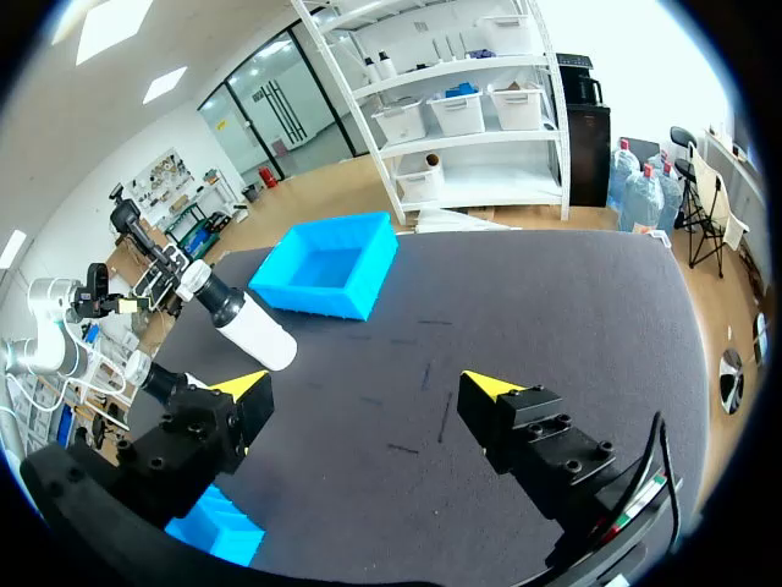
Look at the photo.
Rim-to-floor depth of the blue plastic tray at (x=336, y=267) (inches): 2.7
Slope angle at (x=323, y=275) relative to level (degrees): 0
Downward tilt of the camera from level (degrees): 46
